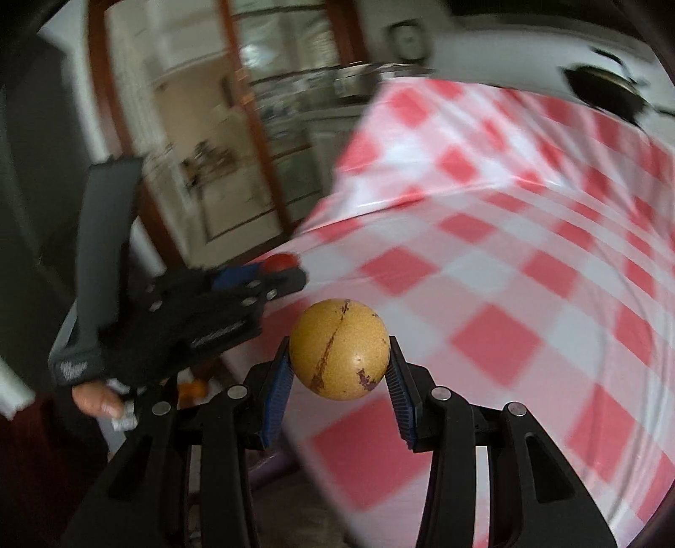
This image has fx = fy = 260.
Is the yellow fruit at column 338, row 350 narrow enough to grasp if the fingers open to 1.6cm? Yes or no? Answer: No.
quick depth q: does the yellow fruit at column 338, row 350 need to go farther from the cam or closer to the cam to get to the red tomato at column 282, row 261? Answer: Farther.
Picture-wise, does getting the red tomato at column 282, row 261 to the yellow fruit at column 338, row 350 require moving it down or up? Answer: Down.
